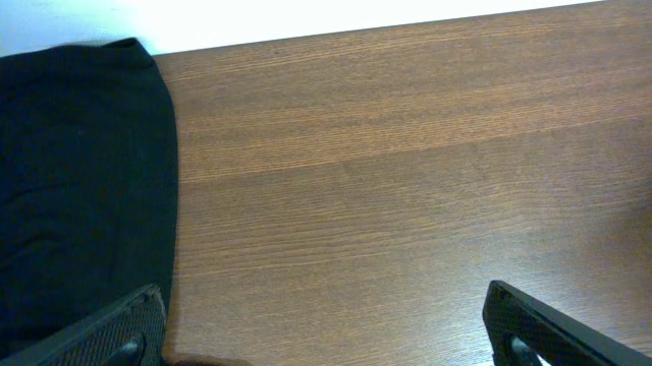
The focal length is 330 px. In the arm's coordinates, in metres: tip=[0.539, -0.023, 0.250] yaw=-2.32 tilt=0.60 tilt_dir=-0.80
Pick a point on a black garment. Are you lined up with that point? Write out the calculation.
Black garment: at (89, 174)
Spot straight below the gripper: (316, 250)
Offset right in the image ~ -0.238 m
Offset up in the image ~ 0.077 m
Image right, in the arm's axes = (cos(yaw), sin(yaw)) = (cos(-2.32), sin(-2.32)) = (-0.681, -0.732)
Image up, in the arm's axes = (-sin(yaw), cos(yaw)) = (0.732, -0.681)
Move = offset right * image right + offset up * image up = -0.238 * (-0.681, -0.732) + 0.077 * (0.732, -0.681) = (0.218, 0.122) m
Target = tip + move = (0.539, -0.023) + (0.218, 0.122) = (0.757, 0.099) m
Distance to move = sqrt(0.218**2 + 0.122**2) = 0.250 m
Lined up (within 0.02 m)? 0.250 >= 0.02, so no
